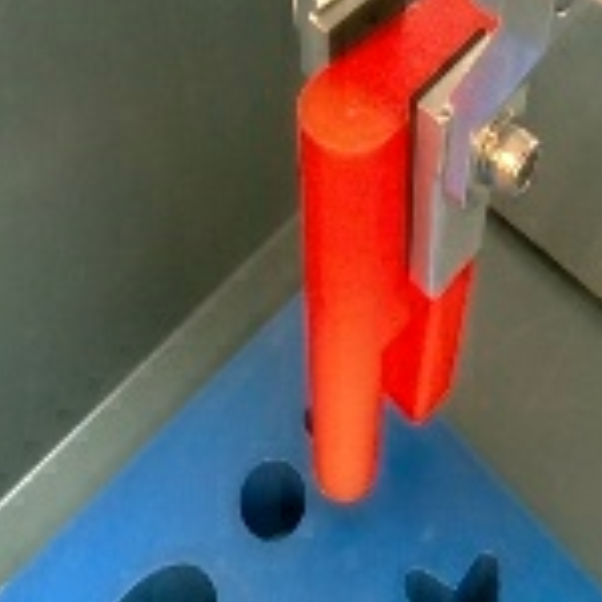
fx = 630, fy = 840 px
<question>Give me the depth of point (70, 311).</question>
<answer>27.3 cm</answer>
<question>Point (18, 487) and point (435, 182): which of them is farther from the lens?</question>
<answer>point (18, 487)</answer>
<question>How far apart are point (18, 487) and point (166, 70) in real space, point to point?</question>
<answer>14.7 cm</answer>
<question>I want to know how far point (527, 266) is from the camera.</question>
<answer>31.9 cm</answer>
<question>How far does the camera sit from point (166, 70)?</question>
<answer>26.9 cm</answer>
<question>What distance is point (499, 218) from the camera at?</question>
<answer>33.6 cm</answer>
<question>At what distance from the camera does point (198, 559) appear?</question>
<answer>20.5 cm</answer>
